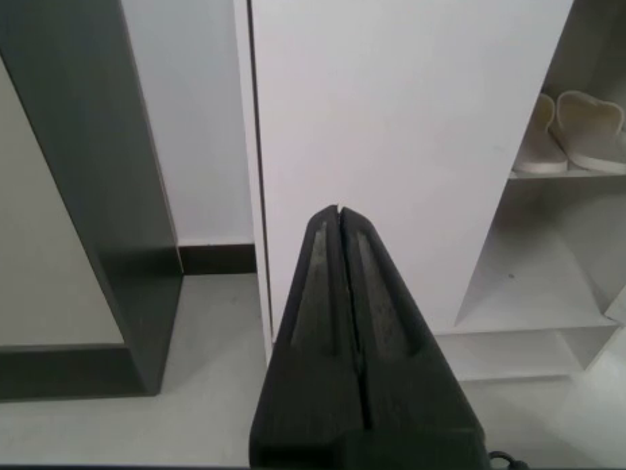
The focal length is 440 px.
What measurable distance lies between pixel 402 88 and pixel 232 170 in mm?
394

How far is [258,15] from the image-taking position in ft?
1.005

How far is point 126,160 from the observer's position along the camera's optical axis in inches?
21.33

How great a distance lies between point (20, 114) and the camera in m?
0.346

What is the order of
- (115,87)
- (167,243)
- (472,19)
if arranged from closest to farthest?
(472,19) → (115,87) → (167,243)

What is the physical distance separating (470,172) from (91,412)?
0.598 meters

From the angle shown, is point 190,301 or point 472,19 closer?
point 472,19

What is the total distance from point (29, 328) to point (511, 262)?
25.84 inches

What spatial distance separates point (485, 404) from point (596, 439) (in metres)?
0.156

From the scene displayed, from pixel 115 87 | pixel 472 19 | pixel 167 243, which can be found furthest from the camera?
pixel 167 243

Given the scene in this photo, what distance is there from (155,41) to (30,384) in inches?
19.90

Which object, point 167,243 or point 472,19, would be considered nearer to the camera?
point 472,19

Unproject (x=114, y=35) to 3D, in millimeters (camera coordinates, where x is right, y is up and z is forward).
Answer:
(-231, 231, 507)

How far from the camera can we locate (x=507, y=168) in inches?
16.03

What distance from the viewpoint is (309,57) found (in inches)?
12.90

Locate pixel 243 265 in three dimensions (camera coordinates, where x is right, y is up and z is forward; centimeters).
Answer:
(-13.0, -5.6, 81.4)

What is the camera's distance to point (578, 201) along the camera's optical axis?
66.2 centimetres

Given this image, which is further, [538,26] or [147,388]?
[147,388]

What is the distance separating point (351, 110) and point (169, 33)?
32.3 cm

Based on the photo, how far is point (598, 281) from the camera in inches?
24.17

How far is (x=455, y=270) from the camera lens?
494mm

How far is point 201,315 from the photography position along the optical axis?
747 mm

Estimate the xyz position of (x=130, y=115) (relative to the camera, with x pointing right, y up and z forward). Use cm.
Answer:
(-23.2, 15.1, 55.4)
